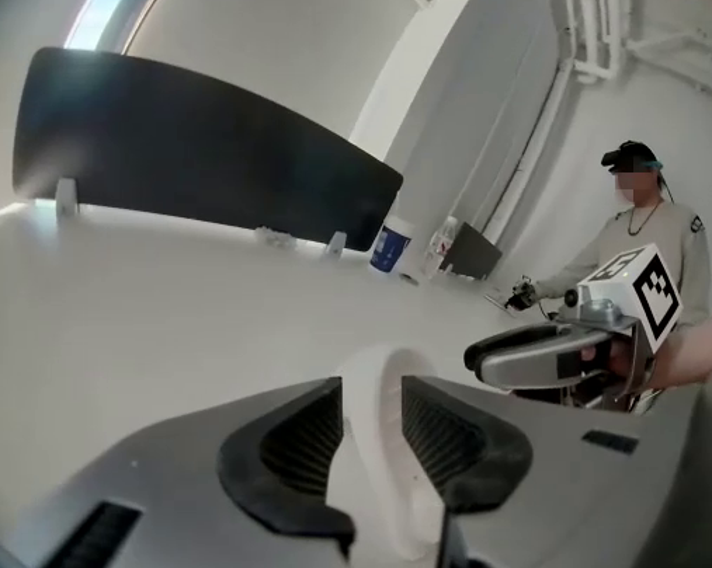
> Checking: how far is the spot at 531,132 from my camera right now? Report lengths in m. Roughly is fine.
roughly 1.00 m
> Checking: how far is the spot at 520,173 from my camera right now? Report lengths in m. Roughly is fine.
roughly 1.09 m
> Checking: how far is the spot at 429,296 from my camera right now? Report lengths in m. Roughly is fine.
roughly 0.57 m
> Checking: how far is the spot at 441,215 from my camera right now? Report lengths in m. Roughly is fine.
roughly 0.91 m
